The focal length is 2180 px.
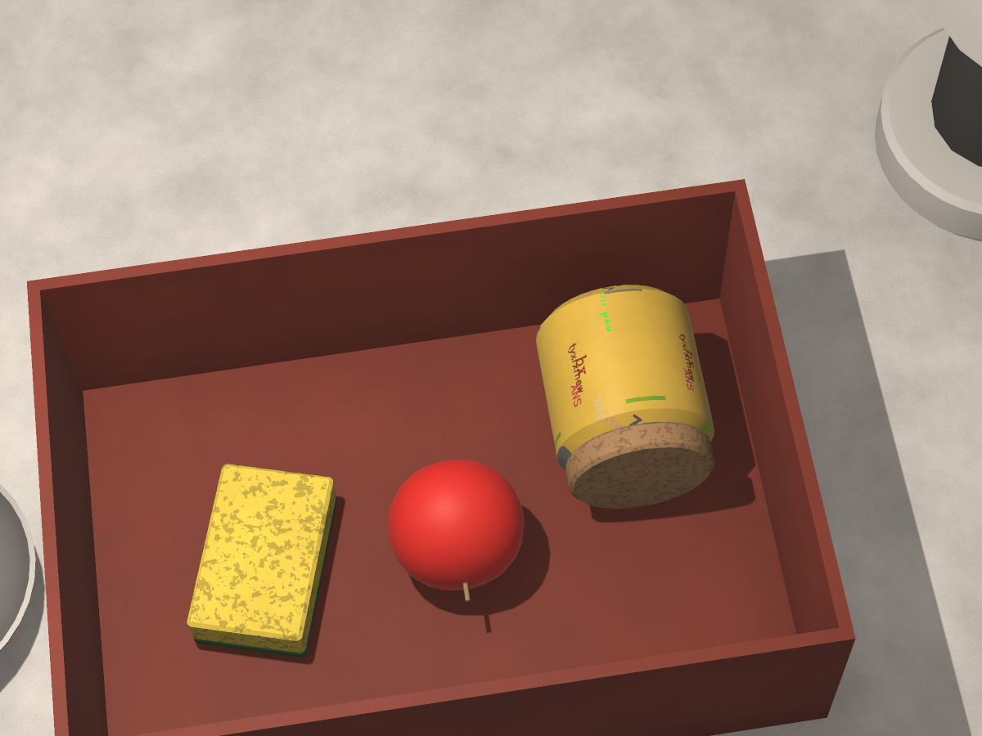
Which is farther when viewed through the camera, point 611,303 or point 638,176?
point 638,176

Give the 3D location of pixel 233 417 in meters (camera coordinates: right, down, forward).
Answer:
(-0.145, 0.028, 1.226)

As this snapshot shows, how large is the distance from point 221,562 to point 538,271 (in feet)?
0.77

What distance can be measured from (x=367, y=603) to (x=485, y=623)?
65 millimetres

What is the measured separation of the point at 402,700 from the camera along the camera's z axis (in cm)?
102.6

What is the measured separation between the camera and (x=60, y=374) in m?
1.16

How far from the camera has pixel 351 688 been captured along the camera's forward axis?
1152 mm

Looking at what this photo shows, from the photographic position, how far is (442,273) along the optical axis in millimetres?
1180

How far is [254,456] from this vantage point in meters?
1.22

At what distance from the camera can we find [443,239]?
1148 millimetres

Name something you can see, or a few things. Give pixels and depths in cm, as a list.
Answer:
- jar [626, 397]: 113.1 cm

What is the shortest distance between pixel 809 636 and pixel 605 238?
257mm

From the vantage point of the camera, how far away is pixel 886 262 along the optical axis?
126.5 cm

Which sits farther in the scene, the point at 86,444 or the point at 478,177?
the point at 478,177

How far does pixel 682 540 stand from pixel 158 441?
0.974 feet

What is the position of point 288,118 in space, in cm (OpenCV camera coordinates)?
(-12.3, -15.1, 132.1)

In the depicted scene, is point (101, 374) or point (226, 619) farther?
point (101, 374)

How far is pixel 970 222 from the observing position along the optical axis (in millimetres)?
1253
